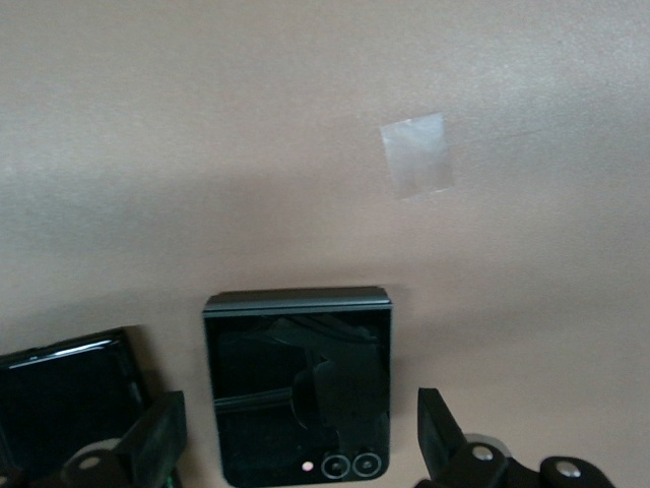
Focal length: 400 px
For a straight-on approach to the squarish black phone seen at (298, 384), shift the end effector 0.1cm to the left and 1.0cm up.
